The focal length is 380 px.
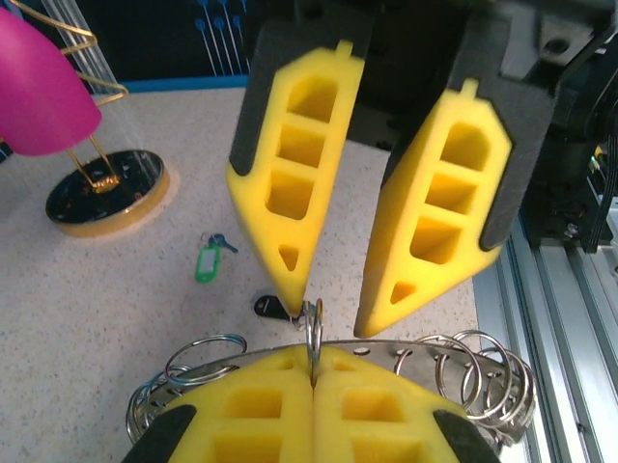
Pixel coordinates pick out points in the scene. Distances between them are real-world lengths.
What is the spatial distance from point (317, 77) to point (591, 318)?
0.328 metres

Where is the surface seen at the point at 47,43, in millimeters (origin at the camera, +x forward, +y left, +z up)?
(302, 212, 152)

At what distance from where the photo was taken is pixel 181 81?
75.1 centimetres

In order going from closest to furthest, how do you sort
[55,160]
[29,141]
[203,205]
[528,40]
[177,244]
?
[528,40] < [29,141] < [177,244] < [203,205] < [55,160]

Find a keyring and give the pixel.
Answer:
(315,333)

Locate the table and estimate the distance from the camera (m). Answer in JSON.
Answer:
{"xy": [97, 328], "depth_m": 0.359}

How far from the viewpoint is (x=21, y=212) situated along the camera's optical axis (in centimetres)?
50.6

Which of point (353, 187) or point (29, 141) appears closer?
point (29, 141)

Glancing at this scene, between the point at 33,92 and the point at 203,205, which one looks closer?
the point at 33,92

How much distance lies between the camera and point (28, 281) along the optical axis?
1.363ft

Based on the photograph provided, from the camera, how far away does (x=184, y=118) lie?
0.625 meters

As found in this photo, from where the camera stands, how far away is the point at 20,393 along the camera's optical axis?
0.324 metres

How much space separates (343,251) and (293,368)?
1.008ft

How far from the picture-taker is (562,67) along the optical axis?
10.3 centimetres

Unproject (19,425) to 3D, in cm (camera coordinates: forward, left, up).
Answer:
(30.4, 23.6, -15.9)

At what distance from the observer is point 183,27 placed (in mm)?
686

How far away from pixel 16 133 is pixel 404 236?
351mm

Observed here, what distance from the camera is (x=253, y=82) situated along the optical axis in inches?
3.45

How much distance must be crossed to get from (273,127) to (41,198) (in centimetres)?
57.1
